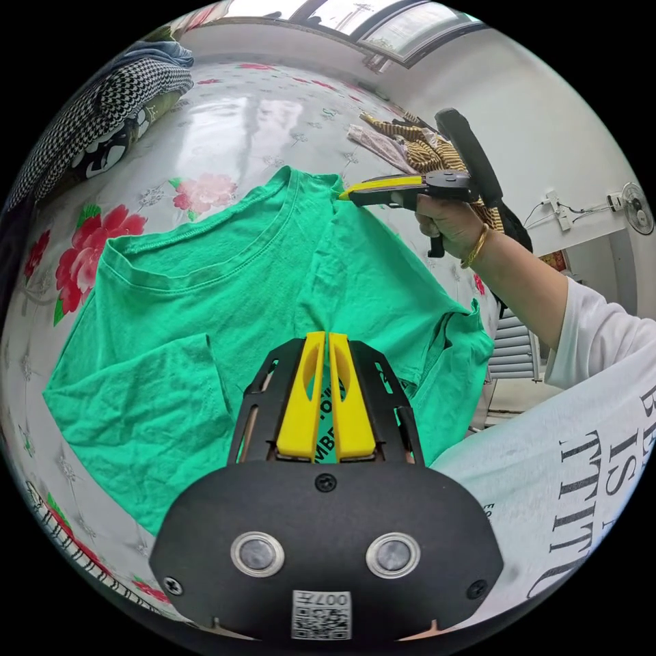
Input: I want to know how far the surface at (180, 341) is from the camera. I need it in cm.
Output: 13.6
Input: How much more distant from the viewpoint is the surface at (282, 320) than the surface at (305, 421), in cm?
Output: 11.6
Input: Can you tell me whether the surface at (330, 234) or the surface at (171, 435) is closer to the camera?
Output: surface at (171, 435)
Input: Where along the depth axis is the surface at (172, 340), counting from the camera, in cm?
Output: 13.5
